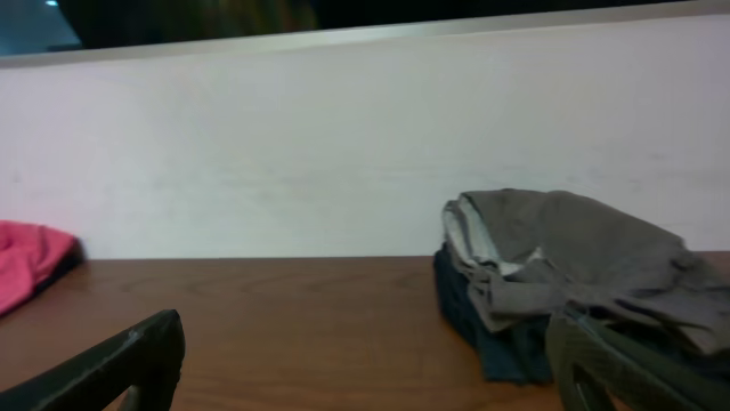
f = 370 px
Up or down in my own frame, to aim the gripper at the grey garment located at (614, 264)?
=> Down
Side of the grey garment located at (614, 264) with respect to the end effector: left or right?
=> Right
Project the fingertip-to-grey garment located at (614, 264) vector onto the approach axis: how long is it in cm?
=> About 27.6 cm
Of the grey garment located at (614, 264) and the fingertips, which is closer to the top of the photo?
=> The grey garment located at (614, 264)
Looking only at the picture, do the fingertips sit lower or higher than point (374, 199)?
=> Lower
